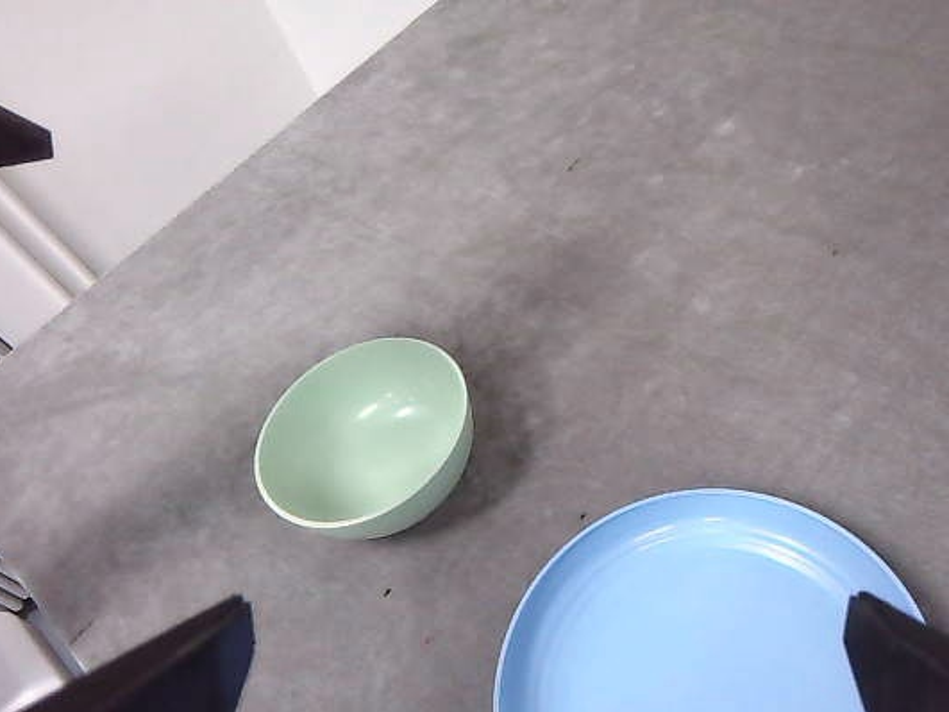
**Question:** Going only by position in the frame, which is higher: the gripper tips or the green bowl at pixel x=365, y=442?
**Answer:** The green bowl at pixel x=365, y=442 is higher in the frame.

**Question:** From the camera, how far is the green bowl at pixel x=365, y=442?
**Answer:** The camera is 54.3 centimetres from the green bowl at pixel x=365, y=442.

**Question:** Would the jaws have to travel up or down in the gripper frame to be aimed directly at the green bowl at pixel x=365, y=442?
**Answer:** In the gripper frame, pointing straight at the green bowl at pixel x=365, y=442 requires the gripper to move down.

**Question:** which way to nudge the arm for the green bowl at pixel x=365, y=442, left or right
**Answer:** Easy: left.

